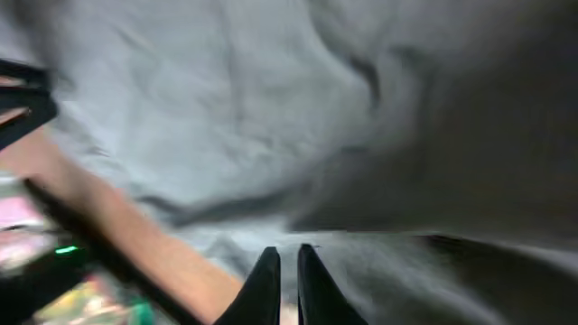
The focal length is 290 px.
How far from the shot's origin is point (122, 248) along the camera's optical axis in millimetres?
369

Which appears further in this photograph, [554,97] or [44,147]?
[44,147]

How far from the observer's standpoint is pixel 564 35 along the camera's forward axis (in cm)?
7.6

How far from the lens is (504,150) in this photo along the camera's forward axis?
0.09 metres

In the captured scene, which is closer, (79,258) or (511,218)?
(511,218)

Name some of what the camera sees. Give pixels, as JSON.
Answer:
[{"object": "grey cloth", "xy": [226, 107]}]

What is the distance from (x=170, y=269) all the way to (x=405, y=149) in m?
0.28

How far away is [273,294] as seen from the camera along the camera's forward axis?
0.07 metres

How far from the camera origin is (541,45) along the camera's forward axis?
0.08m

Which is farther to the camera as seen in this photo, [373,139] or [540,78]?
[373,139]

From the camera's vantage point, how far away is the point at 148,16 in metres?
0.16

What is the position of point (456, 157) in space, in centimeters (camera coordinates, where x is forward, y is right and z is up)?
(10.1, 5.9, 0.1)

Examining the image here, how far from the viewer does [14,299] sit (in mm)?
345

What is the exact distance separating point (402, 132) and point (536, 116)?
3.8 centimetres

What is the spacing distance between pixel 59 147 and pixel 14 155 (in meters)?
0.24

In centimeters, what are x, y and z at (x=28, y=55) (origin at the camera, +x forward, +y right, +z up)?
(26.8, -23.8, 9.8)

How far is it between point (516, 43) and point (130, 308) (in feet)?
1.48

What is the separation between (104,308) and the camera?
389 mm
